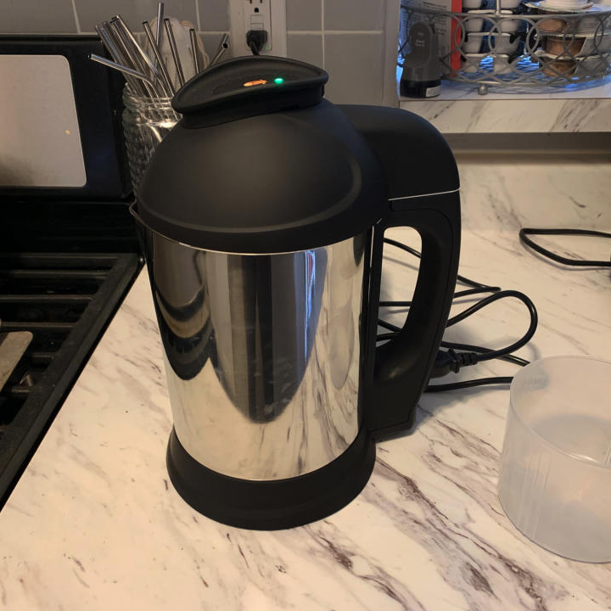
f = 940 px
Prompt: What is the real-world size of the plant milk maker at (x=289, y=284) at its longest (cm)?
Response: 29.1

Prompt: Which of the clear plastic measuring cup at (x=590, y=456) and the glass utensil jar at (x=144, y=130) is the camera farther from?
Response: glass utensil jar

Prompt: teleop here, will the plant milk maker at (x=289, y=284) fit between the pads at 40 centimetres open?
Response: Yes.

Prompt: In terms of depth, which comes first from the camera: the black lid at (x=260, y=164) or the appliance black base ring at (x=272, y=492)?
Response: black lid

Prompt: How far off is the appliance black base ring at (x=272, y=492) from the plant milk maker at (x=289, y=284) (cm)?
Response: 15.6

Prompt: The black lid at (x=260, y=164) — how wide is it in reality (cm)?
Response: 13.5

Prompt: How long is the appliance black base ring at (x=272, y=492) at its longest point (cm)?
Response: 12.9

